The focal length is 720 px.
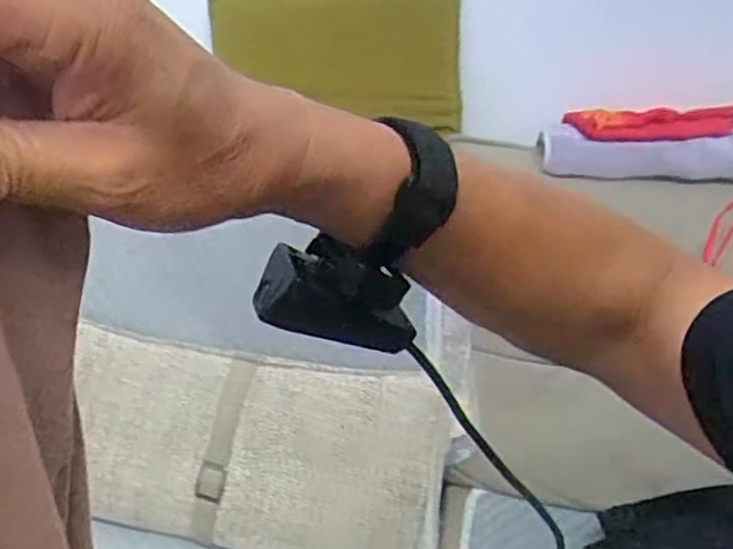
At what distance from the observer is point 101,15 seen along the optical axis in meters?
0.183

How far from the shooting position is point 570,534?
1054 millimetres

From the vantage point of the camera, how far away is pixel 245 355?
1.100m

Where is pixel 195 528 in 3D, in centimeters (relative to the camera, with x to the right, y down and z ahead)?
(-24.4, 36.3, 101.7)

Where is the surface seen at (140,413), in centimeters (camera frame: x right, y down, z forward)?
(-33.6, 20.7, 105.6)

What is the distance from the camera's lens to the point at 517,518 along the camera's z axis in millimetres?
1076

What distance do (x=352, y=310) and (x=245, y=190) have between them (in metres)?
0.095

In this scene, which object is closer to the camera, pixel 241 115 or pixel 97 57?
pixel 97 57

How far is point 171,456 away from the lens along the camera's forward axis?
1044 millimetres

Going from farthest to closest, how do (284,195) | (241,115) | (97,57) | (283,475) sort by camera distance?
(283,475) > (284,195) > (241,115) > (97,57)

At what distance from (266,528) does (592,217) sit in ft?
2.605

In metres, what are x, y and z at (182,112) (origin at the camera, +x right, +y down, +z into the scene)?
(-0.053, -0.047, 0.206)

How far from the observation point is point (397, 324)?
322 millimetres

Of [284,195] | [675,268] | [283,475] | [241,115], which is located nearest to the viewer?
[241,115]

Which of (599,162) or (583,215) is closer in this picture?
(583,215)

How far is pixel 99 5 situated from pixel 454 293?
0.218m

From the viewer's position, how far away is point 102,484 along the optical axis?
104.9cm

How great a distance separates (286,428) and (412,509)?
0.212 metres

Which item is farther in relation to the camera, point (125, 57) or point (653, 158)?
point (653, 158)

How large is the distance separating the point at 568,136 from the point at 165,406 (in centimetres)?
72.9

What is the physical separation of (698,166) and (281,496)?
769mm

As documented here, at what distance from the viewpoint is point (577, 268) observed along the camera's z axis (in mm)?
353

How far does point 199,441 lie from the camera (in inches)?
40.99
